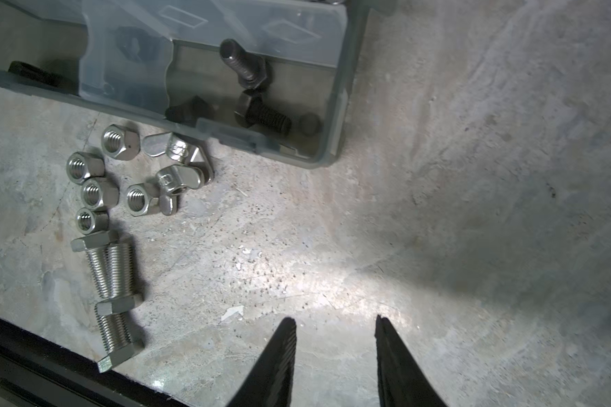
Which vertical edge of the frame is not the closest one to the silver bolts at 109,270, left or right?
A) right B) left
A) right
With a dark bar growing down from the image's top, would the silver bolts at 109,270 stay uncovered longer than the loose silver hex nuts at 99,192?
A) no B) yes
B) yes
